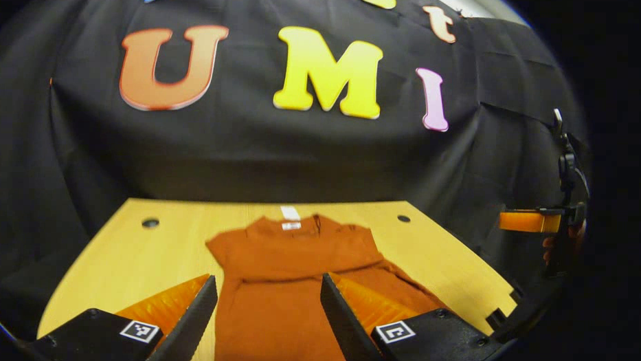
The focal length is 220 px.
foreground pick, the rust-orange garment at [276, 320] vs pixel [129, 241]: The rust-orange garment at [276, 320]
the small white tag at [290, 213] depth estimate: 64.8 centimetres
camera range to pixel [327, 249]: 49.8 centimetres
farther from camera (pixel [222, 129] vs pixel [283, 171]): Pixel [283, 171]
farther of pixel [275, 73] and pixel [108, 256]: Pixel [275, 73]
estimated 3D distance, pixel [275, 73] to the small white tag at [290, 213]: 45.7 centimetres
